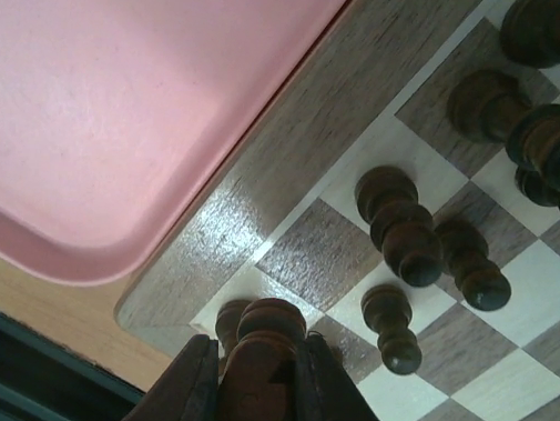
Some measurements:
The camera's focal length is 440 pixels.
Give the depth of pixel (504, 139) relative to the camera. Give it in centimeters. 9.9 cm
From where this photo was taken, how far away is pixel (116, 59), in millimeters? 131 mm
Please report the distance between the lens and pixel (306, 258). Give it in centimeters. 13.7 cm
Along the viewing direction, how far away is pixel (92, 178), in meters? 0.148 m
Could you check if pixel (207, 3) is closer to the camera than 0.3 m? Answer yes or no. yes
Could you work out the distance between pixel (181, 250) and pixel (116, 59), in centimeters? 6.3 cm
